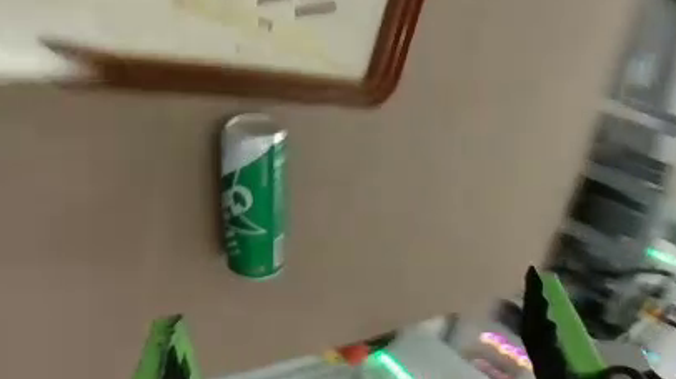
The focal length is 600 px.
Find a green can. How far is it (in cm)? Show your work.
Location: (252, 196)
Endpoints: (252, 113), (252, 278)
Size in the image = 278 - 113 = 165 px
Actual size ≈ 13.9 cm
Distance from the camera = focal length · actual size / size in the image = 600 · 13.9 / 165 = 50.5 cm
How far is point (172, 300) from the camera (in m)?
0.513
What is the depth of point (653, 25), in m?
3.243
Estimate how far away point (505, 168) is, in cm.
81.0
